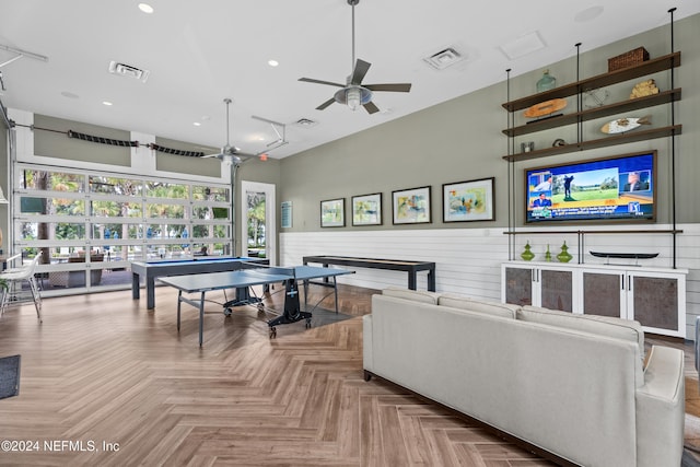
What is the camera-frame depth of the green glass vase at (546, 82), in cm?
437.5
